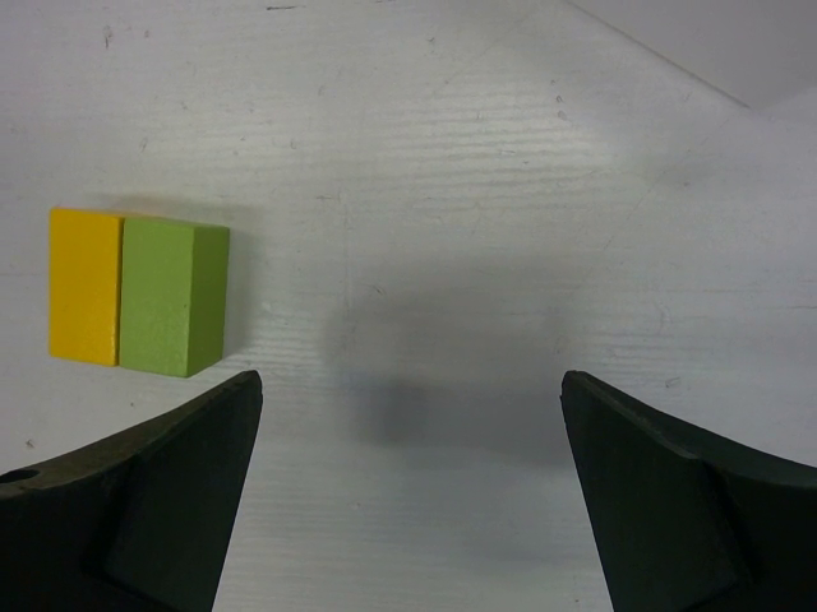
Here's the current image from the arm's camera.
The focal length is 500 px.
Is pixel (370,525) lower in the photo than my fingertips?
Yes.

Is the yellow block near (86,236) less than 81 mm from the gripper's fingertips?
no

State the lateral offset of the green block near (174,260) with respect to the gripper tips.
Roughly 75 mm to the left for the green block near (174,260).

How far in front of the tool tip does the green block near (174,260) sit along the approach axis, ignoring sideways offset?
Looks like 30 mm.

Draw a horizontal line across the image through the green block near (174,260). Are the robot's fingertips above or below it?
The robot's fingertips appear below the green block near (174,260) in the image.

